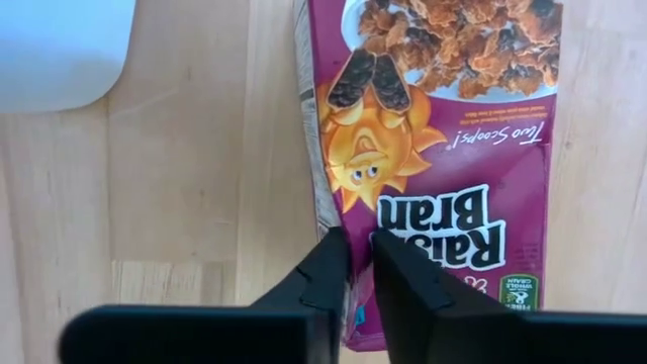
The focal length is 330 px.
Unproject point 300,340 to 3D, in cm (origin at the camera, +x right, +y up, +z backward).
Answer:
(-0.3, -1.7, -3.5)

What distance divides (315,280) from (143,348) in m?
0.037

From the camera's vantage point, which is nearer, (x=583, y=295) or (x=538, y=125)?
(x=538, y=125)

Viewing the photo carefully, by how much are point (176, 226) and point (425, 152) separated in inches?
3.78

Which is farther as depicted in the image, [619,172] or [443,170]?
[619,172]

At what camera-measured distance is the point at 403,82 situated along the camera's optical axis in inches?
3.62

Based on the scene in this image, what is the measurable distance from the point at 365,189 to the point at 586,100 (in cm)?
12.1

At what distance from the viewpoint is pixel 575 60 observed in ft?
0.456

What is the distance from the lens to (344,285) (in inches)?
3.11

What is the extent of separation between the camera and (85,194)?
0.393 ft

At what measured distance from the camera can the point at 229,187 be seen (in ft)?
0.417

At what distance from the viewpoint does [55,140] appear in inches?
4.53

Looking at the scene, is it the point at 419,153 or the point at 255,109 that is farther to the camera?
the point at 255,109

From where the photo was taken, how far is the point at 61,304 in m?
0.125

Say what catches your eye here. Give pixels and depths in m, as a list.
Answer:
- purple Raisin Bran box (435,152): 0.095 m

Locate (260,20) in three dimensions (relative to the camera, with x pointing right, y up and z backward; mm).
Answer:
(-24, 60, -118)

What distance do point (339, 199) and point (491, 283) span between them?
0.055 m

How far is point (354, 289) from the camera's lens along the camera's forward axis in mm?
97
